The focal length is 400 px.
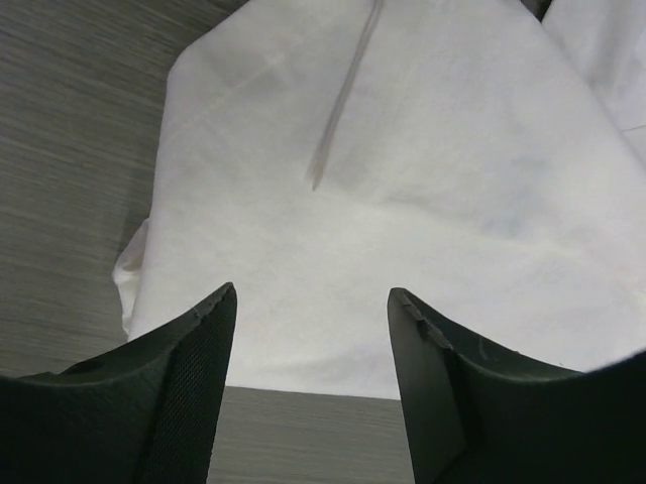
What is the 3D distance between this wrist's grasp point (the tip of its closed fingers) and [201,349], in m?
0.056

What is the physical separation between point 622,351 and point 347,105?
0.332 meters

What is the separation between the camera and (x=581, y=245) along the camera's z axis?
27.3 centimetres

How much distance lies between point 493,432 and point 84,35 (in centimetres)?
20.0

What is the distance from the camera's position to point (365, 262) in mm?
248

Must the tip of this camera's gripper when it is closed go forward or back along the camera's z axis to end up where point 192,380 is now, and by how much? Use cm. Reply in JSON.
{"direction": "back", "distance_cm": 5.5}

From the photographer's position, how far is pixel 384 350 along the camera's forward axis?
0.956 ft

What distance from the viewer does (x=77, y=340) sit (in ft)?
0.786

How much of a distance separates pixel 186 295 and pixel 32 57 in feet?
0.450

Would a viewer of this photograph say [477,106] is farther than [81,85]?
Yes

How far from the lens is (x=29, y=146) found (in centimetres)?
18.1

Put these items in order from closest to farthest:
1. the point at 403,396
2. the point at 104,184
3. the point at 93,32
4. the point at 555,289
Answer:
the point at 403,396, the point at 93,32, the point at 104,184, the point at 555,289

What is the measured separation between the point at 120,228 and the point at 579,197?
276 mm

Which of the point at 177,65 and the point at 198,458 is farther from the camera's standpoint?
the point at 177,65

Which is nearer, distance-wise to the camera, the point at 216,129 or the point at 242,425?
the point at 216,129

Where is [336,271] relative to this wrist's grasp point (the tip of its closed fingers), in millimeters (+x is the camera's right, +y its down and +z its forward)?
(11, -1, 99)

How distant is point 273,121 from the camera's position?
0.195 metres

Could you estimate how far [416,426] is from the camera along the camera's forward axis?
0.356ft

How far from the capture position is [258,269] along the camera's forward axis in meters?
0.237

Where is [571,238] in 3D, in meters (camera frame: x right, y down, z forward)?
(0.169, -0.004, 0.268)

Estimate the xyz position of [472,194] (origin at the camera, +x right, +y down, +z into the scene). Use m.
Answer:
(0.089, -0.030, 0.236)

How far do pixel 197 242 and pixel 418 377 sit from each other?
154 millimetres

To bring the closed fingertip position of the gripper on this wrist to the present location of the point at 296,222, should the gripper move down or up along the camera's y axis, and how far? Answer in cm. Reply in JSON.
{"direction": "up", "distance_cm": 3.1}

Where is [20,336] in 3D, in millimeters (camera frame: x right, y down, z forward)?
(-179, 54, 231)

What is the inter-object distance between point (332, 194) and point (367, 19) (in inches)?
3.41

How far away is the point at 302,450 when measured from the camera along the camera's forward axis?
0.337 meters

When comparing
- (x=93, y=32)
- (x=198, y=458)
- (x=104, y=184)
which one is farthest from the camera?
(x=104, y=184)
